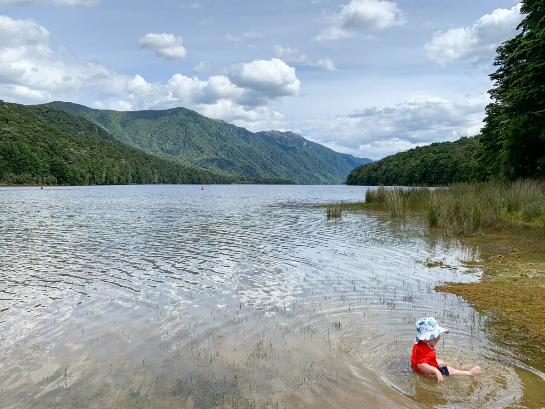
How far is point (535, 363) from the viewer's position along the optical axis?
198 inches

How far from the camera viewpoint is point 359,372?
16.1ft

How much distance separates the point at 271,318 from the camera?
687 cm

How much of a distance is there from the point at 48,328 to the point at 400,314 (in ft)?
21.0

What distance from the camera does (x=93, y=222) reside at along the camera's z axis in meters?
21.9

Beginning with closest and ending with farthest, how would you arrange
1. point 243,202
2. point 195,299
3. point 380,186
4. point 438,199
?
point 195,299 < point 438,199 < point 380,186 < point 243,202

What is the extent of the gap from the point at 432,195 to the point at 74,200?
3901 cm

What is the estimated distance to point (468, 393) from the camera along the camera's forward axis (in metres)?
4.54

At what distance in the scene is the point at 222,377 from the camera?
4.72 meters

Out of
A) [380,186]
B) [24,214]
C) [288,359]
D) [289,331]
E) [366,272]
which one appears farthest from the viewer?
[380,186]

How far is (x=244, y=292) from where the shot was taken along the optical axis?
27.7 ft

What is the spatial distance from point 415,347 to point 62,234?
16.8 m

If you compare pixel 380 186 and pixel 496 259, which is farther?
pixel 380 186

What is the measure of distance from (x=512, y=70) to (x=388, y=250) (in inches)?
1047

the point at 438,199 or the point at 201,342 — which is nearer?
the point at 201,342

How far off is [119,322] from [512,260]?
1120cm

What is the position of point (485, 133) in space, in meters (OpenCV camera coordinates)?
(23.08, -7.65, 39.53)

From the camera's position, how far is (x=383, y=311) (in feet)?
23.7

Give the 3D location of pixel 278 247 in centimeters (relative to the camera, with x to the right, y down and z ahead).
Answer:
(22, 169, 1441)

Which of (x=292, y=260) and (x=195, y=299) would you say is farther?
(x=292, y=260)

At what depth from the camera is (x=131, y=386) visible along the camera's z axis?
4520 mm

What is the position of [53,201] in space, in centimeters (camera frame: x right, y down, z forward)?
(-2382, -32, 3969)

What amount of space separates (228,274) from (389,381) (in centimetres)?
602
